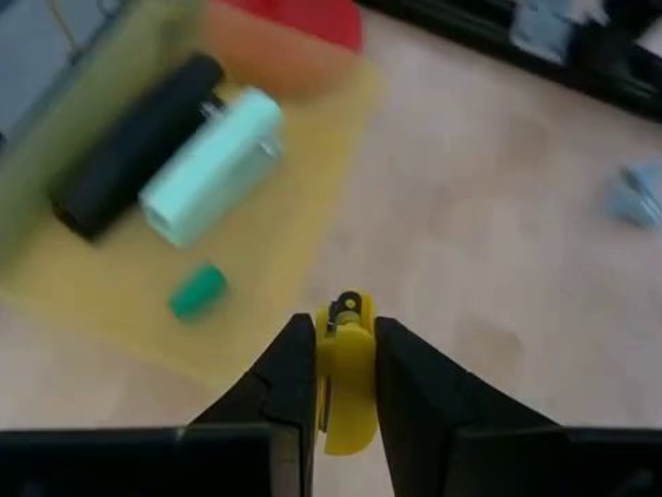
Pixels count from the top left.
[request] camera to the small yellow block located at (346, 372) distance pls
I need it in cm. Digits only.
[reply] 9.4
[request] Check which of the spot at (473, 392) and the spot at (144, 262) is farther from the camera.
[reply] spot at (144, 262)
[request] the depth at the spot at (195, 283) in cm? Digits only.
[reply] 28.9
[request] What's the as-the-crow-flies distance from the small yellow block located at (346, 372) to the spot at (473, 392) in cm? Digits only.
[reply] 3.2
[request] What is the depth value of the spot at (46, 271) in cm? Digits only.
[reply] 28.2
[request] Estimate the camera's range to the spot at (428, 95). I need it in cm. Digits only.
[reply] 42.7
[request] How far does the spot at (600, 164) lie from the point of view of this shot in cm? Digits only.
[reply] 42.8
